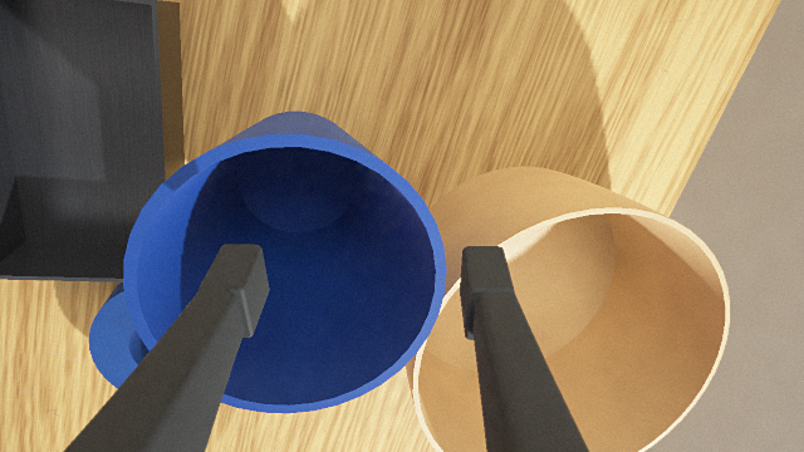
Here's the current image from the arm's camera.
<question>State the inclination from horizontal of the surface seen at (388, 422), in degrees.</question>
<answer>0 deg</answer>
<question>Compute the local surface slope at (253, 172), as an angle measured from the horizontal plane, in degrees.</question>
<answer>0 deg</answer>
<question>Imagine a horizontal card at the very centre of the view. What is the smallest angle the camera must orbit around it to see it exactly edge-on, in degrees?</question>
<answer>65 deg</answer>
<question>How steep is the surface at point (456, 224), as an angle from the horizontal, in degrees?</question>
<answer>86 deg</answer>
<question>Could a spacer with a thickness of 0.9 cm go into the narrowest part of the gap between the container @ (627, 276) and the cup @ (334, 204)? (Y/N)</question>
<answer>Y</answer>
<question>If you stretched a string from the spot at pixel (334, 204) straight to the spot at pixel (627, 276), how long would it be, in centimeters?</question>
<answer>15.3 cm</answer>
